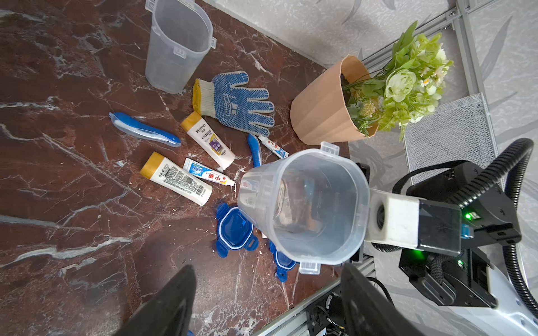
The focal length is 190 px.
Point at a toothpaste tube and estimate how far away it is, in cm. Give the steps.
Location: (193, 167)
Edge pixels: (184, 163), (232, 185)
Span in pixels = √((232 - 184)² + (185 - 163)²) = 53 px
True span ≈ 10.5 cm
Depth = focal length × true span / span in pixels = 190 × 10.5 / 53 = 37.6 cm
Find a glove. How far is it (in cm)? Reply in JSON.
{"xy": [234, 104], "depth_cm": 44.0}
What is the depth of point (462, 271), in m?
0.22
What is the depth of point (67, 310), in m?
0.25
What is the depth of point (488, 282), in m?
0.22
